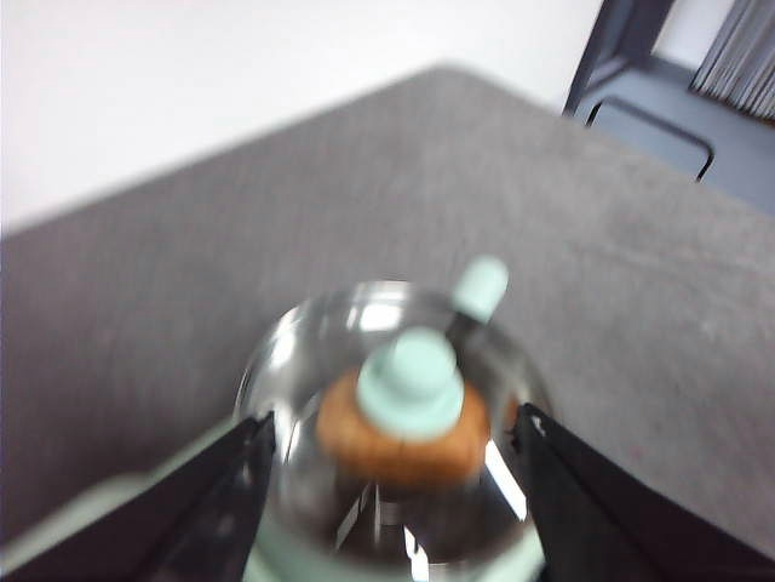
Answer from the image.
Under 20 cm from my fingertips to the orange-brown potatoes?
Yes
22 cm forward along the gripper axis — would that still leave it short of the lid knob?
No
